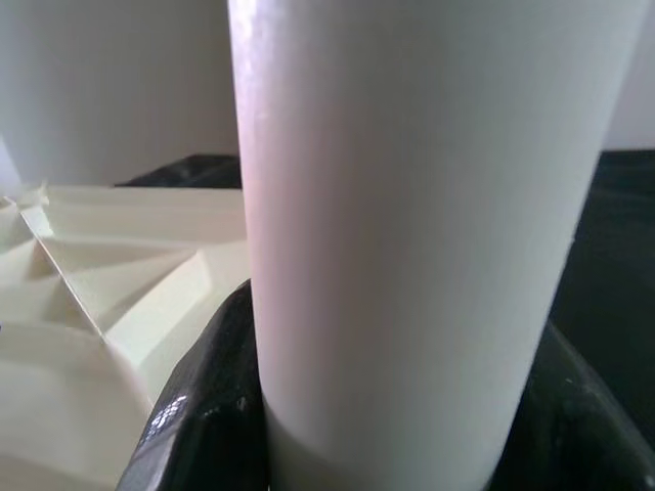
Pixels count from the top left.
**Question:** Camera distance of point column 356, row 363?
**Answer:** 5.1 centimetres

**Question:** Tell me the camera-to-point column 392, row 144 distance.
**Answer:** 4.5 centimetres

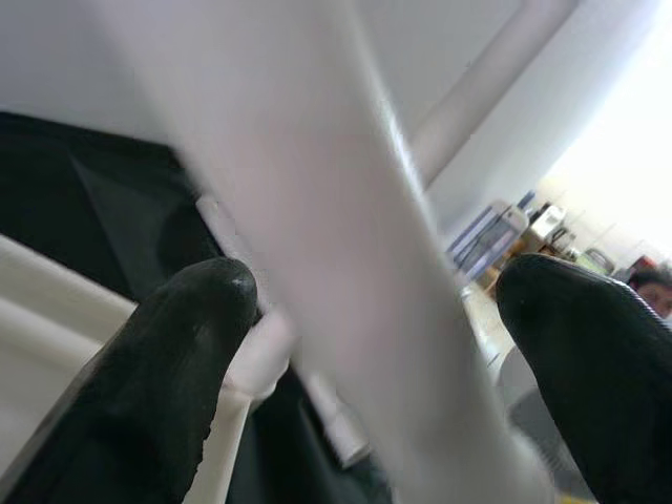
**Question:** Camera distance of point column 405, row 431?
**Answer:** 8.9 centimetres

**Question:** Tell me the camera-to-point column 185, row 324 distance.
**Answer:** 6.9 centimetres

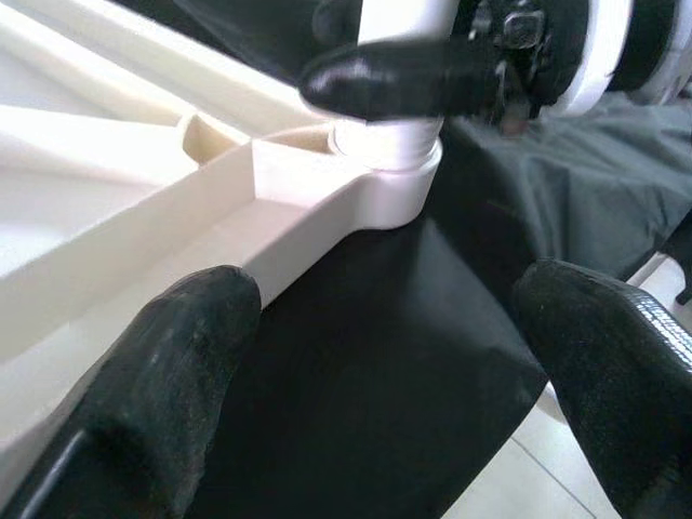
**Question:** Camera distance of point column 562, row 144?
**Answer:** 27.2 centimetres

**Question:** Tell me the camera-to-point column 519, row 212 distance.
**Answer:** 21.7 centimetres

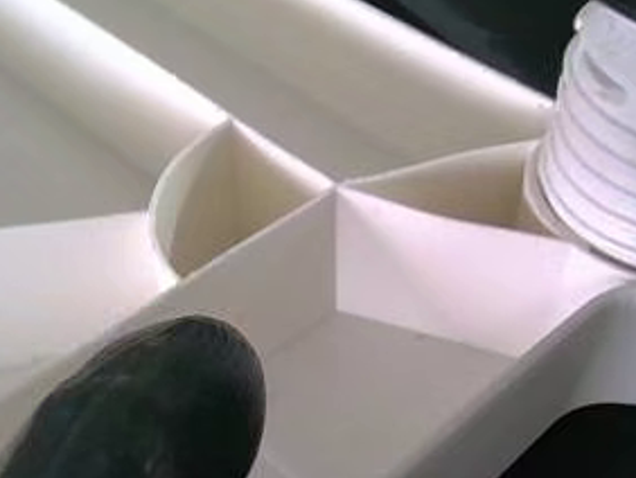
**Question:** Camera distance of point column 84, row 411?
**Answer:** 7.3 centimetres

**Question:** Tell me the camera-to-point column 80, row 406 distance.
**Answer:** 7.4 centimetres

